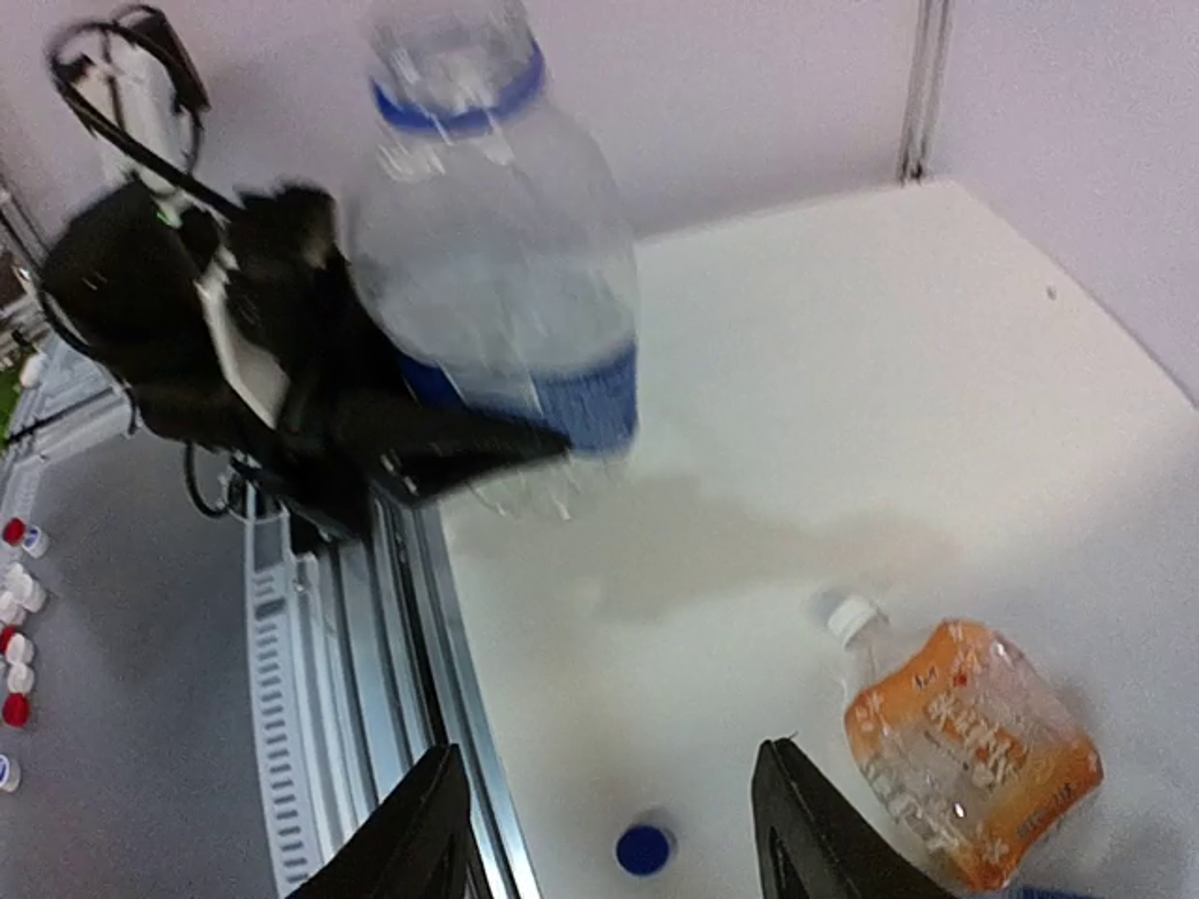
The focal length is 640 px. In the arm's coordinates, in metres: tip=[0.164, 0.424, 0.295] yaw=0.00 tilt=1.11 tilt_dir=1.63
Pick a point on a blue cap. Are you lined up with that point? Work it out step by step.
Blue cap: pixel (643, 847)
Where the gripper would land if it went straight down: (672, 848)
Gap right in the picture ≈ -0.016 m
Gap up in the picture ≈ 0.001 m
Picture right, in the arm's axes = (cos(yaw), sin(yaw)) = (cos(0.00), sin(0.00)) = (1.000, 0.000)
Picture up, in the arm's axes = (-sin(yaw), cos(yaw)) = (0.000, 1.000)
Move = gap right * picture right + gap up * picture up = -0.016 * (1.000, 0.000) + 0.001 * (0.000, 1.000) = (-0.016, 0.001) m
Goal = tip + move = (0.164, 0.424) + (-0.016, 0.001) = (0.148, 0.425) m
Length of the move = sqrt((-0.016)^2 + 0.001^2) = 0.016 m
Lined up (within 0.02 m)? 0.016 < 0.02, so yes
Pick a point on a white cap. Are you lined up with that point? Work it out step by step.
White cap: pixel (855, 613)
Where the gripper would land if it went straight down: (672, 848)
Gap right in the picture ≈ 0.122 m
Gap up in the picture ≈ 0.127 m
Picture right, in the arm's axes = (cos(yaw), sin(yaw)) = (cos(0.00), sin(0.00)) = (1.000, 0.000)
Picture up, in the arm's axes = (-sin(yaw), cos(yaw)) = (0.000, 1.000)
Move = gap right * picture right + gap up * picture up = 0.122 * (1.000, 0.000) + 0.127 * (0.000, 1.000) = (0.122, 0.127) m
Goal = tip + move = (0.164, 0.424) + (0.122, 0.127) = (0.286, 0.551) m
Length of the move = sqrt(0.122^2 + 0.127^2) = 0.176 m
Lined up (within 0.02 m)? 0.176 >= 0.02, so no
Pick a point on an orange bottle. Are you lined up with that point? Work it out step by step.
Orange bottle: pixel (967, 748)
Where the gripper would land if it went straight down: (672, 848)
Gap right in the picture ≈ 0.164 m
Gap up in the picture ≈ 0.027 m
Picture right, in the arm's axes = (cos(yaw), sin(yaw)) = (cos(0.00), sin(0.00)) = (1.000, 0.000)
Picture up, in the arm's axes = (-sin(yaw), cos(yaw)) = (0.000, 1.000)
Move = gap right * picture right + gap up * picture up = 0.164 * (1.000, 0.000) + 0.027 * (0.000, 1.000) = (0.164, 0.027) m
Goal = tip + move = (0.164, 0.424) + (0.164, 0.027) = (0.328, 0.451) m
Length of the move = sqrt(0.164^2 + 0.027^2) = 0.166 m
Lined up (within 0.02 m)? 0.166 >= 0.02, so no
